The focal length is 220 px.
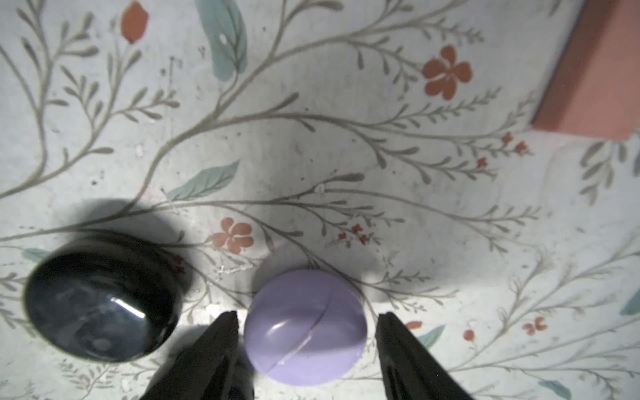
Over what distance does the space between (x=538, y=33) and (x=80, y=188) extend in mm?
156

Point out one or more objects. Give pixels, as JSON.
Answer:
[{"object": "pink chip", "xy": [588, 75]}]

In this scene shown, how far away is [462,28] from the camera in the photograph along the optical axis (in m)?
0.07

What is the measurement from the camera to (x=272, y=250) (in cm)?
9.1

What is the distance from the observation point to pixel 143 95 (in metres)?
0.07

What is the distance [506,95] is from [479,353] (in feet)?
0.40

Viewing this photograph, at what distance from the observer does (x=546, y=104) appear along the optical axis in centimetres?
7.1

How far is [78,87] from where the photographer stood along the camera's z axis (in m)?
0.07

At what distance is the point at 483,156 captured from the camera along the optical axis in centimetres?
8.0

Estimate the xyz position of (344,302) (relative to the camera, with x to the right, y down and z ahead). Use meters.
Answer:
(0.013, 0.038, 0.087)

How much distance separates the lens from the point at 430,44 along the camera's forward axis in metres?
0.07

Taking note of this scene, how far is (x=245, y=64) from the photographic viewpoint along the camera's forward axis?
0.221ft

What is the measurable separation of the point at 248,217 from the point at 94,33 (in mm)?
67

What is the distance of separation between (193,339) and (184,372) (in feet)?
0.17

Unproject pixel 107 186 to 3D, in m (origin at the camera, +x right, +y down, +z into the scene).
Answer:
(-0.072, -0.003, 0.080)

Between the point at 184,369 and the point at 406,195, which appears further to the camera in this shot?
the point at 406,195

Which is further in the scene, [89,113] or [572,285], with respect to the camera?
[572,285]
